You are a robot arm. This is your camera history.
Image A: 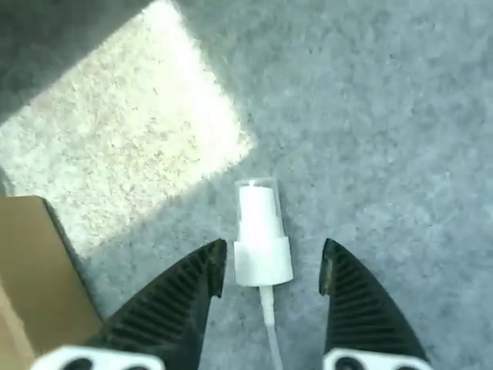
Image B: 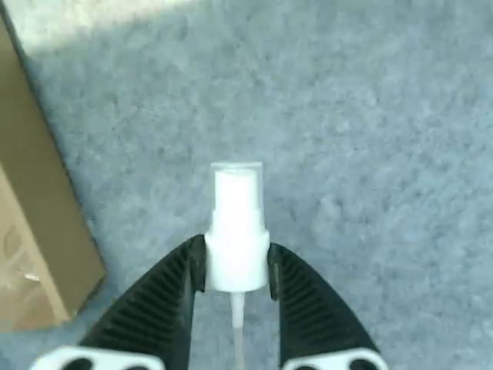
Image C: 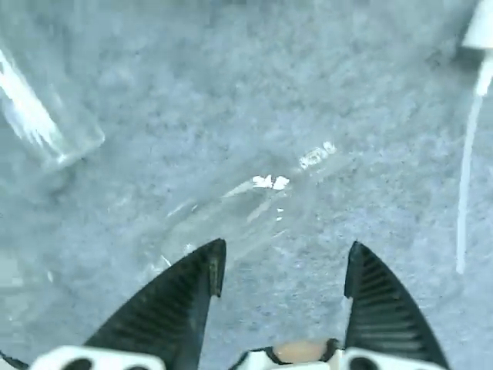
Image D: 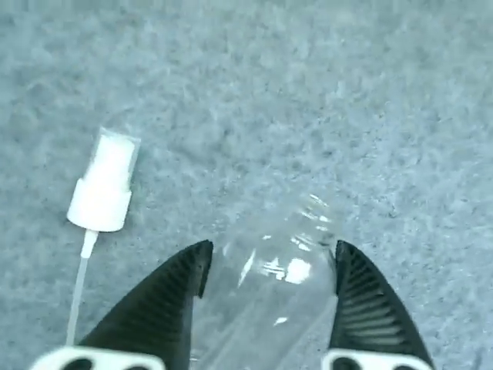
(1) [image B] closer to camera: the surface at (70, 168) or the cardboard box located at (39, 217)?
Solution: The cardboard box located at (39, 217).
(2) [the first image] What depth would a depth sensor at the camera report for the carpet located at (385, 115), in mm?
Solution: Around 138 mm.
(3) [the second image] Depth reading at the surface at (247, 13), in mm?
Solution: Around 146 mm.
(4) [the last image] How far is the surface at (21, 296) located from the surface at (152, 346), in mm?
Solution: Around 125 mm.
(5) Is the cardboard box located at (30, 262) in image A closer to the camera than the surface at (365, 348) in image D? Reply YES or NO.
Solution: NO.
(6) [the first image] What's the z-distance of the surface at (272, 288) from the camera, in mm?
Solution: Around 147 mm.
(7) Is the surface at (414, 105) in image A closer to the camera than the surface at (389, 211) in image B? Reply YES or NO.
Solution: YES.
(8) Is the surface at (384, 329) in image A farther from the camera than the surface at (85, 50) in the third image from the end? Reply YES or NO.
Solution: NO.
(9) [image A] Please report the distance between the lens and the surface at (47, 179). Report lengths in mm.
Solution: Around 166 mm.
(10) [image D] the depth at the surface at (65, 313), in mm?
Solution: Around 171 mm.
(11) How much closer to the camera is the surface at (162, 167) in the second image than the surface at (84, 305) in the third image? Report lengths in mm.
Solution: 40 mm.
